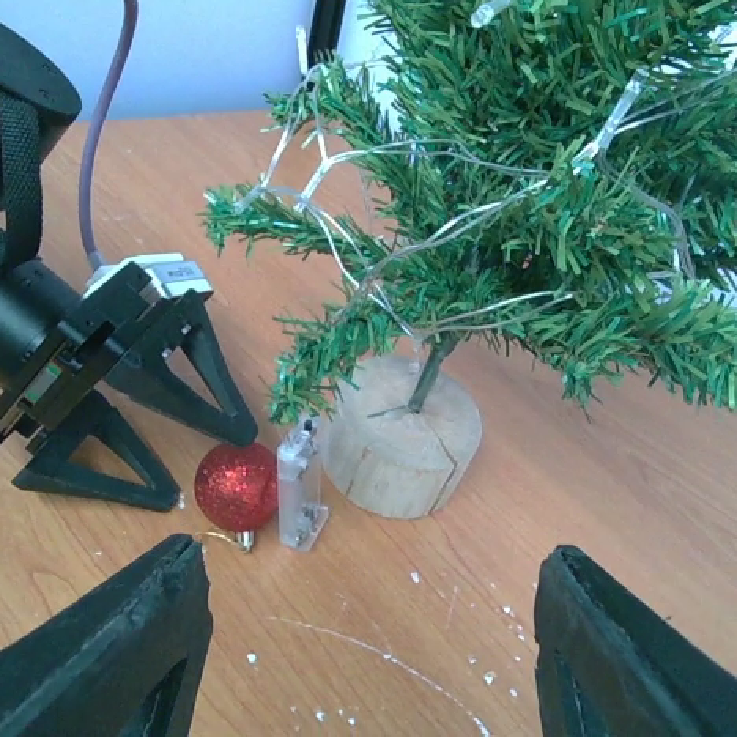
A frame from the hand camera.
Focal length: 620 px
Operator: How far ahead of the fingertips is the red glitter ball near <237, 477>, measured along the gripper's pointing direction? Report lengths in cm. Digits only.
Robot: 18.2
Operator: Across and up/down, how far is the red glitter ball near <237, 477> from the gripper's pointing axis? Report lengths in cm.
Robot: 7.3 left, then 13.0 down
